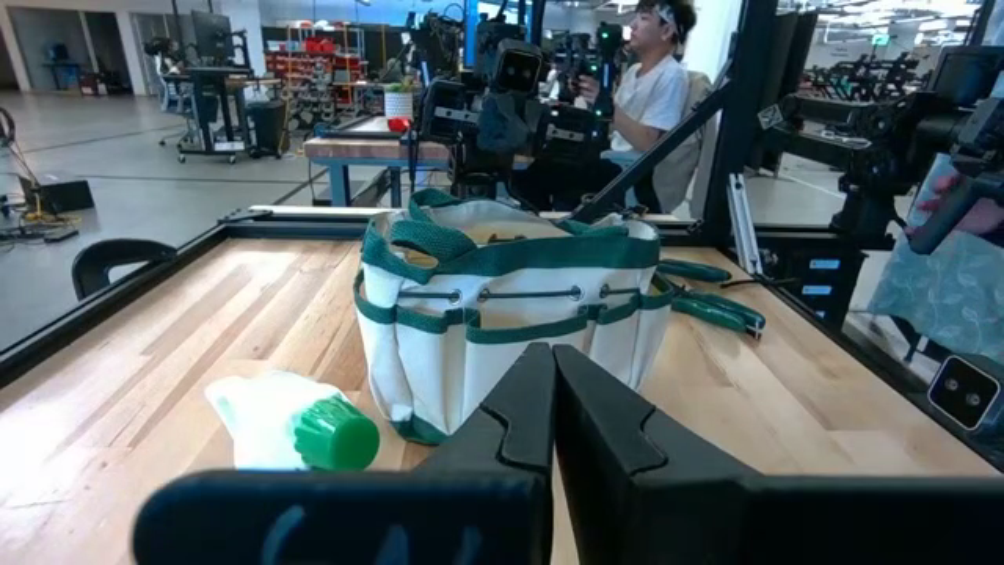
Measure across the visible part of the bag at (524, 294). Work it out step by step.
Actual span ≈ 19.7 cm
Endpoints: (361, 333), (658, 263)
Span in pixels = √((658 - 361)² + (333 - 263)²) = 305 px
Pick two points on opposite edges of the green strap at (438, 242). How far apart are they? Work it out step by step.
Actual span ≈ 4.5 cm
Endpoints: (391, 227), (467, 252)
Span in pixels = √((467 - 391)² + (252 - 227)²) = 80 px
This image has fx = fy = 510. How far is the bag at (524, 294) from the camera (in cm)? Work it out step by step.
Distance from the camera = focal length × actual span / span in pixels = 510 × 19.7 / 305 = 32.9 cm
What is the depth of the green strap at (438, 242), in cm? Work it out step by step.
Distance from the camera = focal length × actual span / span in pixels = 510 × 4.5 / 80 = 28.7 cm
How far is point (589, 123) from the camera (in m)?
0.587
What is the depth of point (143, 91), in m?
4.806
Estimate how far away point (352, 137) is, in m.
1.906
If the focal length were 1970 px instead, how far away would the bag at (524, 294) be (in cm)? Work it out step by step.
Distance from the camera = focal length × actual span / span in pixels = 1970 × 19.7 / 305 = 127.2 cm
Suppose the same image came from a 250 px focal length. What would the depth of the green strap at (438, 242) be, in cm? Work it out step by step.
Distance from the camera = focal length × actual span / span in pixels = 250 × 4.5 / 80 = 14.1 cm
